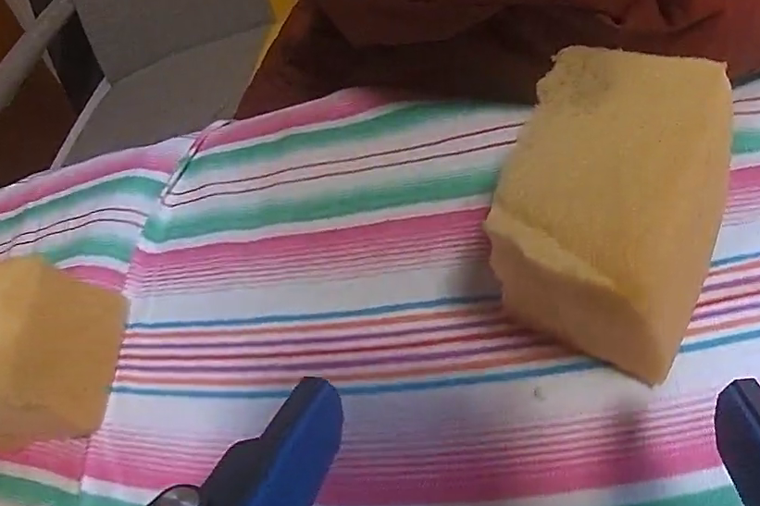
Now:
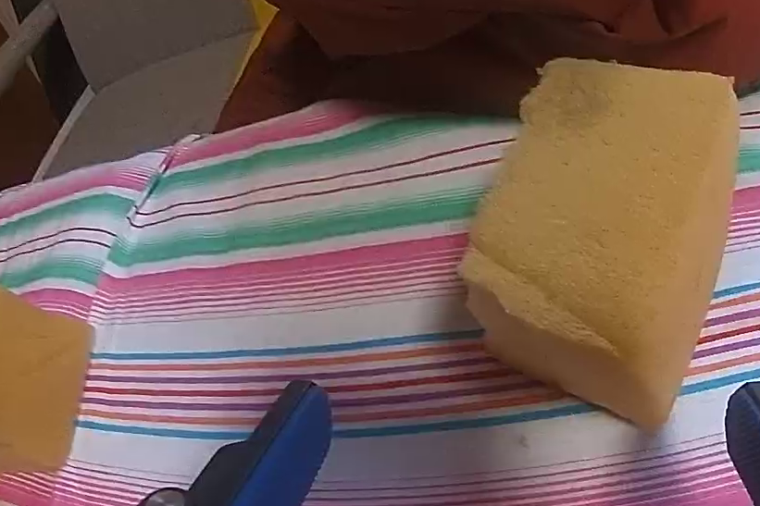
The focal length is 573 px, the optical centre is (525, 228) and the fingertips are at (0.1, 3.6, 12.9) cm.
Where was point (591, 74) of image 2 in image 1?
[600, 60]
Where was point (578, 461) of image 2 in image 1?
[589, 412]
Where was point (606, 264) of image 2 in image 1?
[616, 229]
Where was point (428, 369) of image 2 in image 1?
[449, 330]
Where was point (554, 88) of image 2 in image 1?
[567, 72]
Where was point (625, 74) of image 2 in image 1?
[631, 60]
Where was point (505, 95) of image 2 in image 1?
[521, 82]
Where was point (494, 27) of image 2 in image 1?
[511, 18]
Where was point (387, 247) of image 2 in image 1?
[412, 220]
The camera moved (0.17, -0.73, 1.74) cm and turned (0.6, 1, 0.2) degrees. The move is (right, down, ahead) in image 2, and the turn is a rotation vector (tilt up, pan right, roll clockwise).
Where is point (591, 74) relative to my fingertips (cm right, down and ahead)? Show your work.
In image 1: (600, 60)
Lens distortion: small
Without the rotation = (600, 60) rotated by (-0.6, -1, -0.2) degrees = (589, 67)
Disparity in y = 67 - 74 = -7 px, too small to triangulate
Estimated depth: about 13.7 cm
Right of the camera = (x - centre x) * depth / focal length = (591 - 525) * 13.7 / 573 = 1.6 cm
Down from the camera = (y - centre y) * depth / focal length = (74 - 228) * 13.7 / 573 = -3.7 cm
Offset = (right, down, depth) - fingertips = (1.6, -3.7, 13.7) - (0.1, 3.6, 12.9) = (1.5, -7.3, 0.8) cm
Between the fingers? no
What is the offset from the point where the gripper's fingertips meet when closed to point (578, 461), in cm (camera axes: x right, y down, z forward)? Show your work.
In image 1: (589, 412)
Lens distortion: too large to triangulate
Estimated depth: about 15.1 cm
Right of the camera: about 1.5 cm
Down from the camera: about 6.5 cm
Offset = (right, down, depth) - fingertips = (1.5, 6.5, 15.1) - (0.1, 3.6, 12.9) = (1.4, 2.9, 2.2) cm
Between the fingers? no
